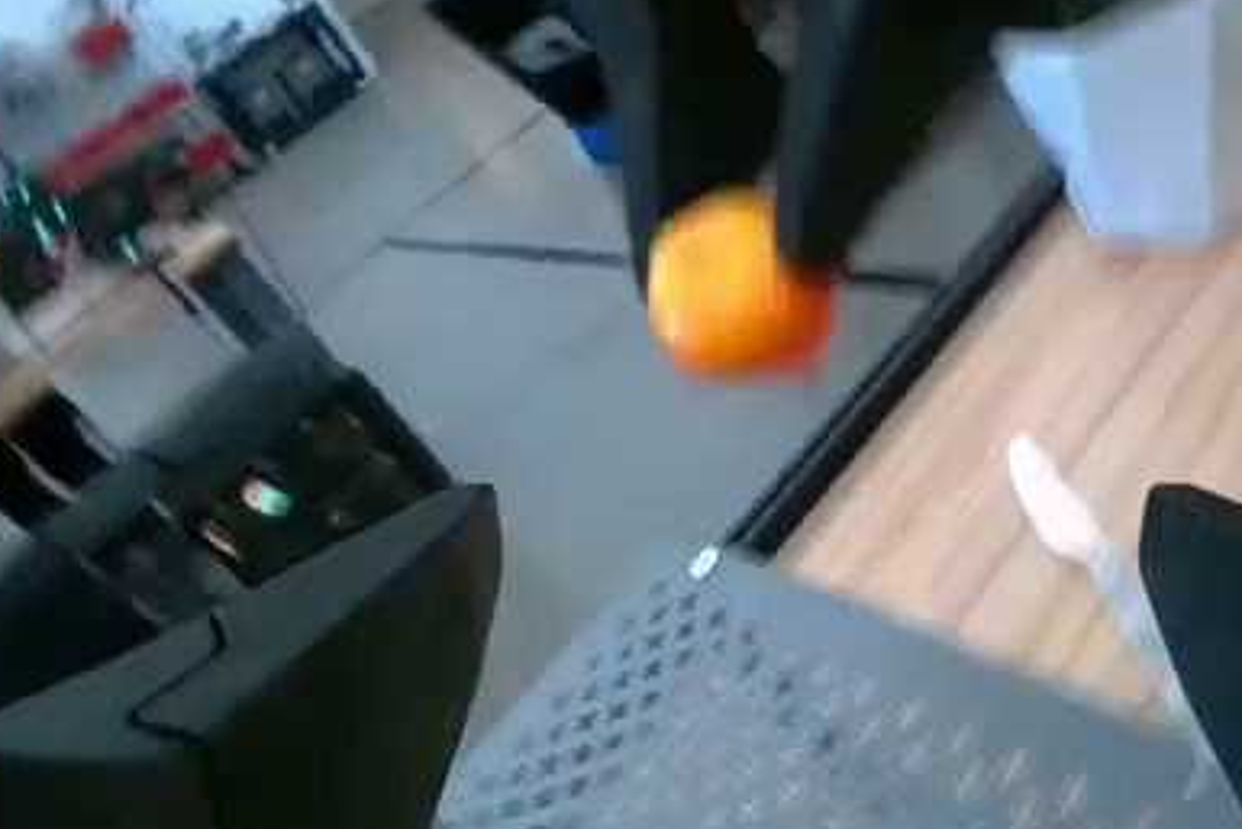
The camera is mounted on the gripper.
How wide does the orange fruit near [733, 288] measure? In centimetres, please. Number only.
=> 3.0
